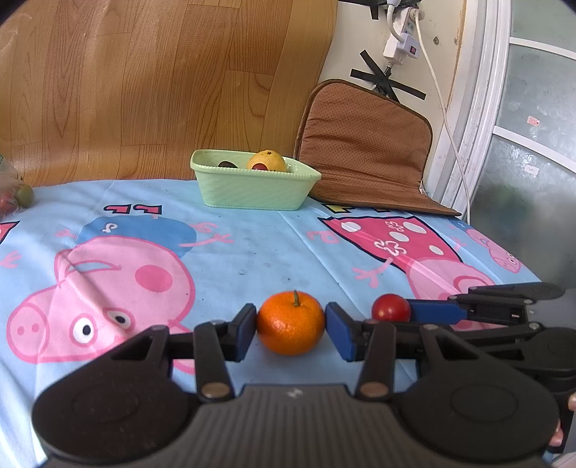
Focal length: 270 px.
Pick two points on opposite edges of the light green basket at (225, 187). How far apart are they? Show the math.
Actual span ≈ 14.8 cm
Edge pixels: (196, 177), (314, 184)
Span in the image = sqrt((314 - 196)^2 + (184 - 177)^2) = 118 px
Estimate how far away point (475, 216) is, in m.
0.580
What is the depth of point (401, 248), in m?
0.311
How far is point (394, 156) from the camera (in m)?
0.578
